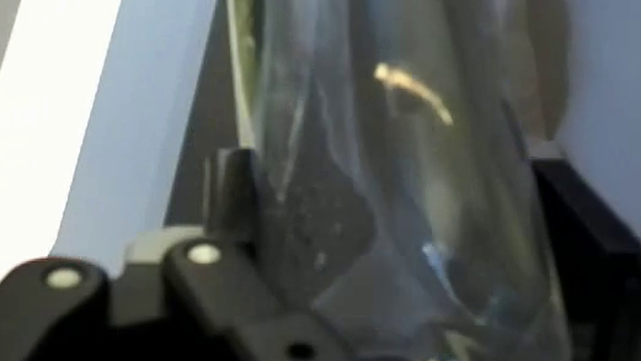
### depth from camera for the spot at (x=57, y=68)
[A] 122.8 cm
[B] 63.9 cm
[B]

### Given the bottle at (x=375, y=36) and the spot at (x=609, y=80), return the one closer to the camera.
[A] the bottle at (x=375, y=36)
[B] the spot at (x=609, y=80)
[A]

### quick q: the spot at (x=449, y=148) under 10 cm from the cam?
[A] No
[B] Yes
[A]

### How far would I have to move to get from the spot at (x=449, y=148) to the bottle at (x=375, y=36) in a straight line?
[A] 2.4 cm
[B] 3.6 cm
[A]

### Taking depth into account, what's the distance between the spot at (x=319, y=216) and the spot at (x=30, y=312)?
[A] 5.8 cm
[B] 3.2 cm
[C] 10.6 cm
[A]

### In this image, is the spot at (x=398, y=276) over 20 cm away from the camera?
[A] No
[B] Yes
[A]

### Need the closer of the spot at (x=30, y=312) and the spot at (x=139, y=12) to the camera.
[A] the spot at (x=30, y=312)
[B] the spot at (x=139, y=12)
[A]

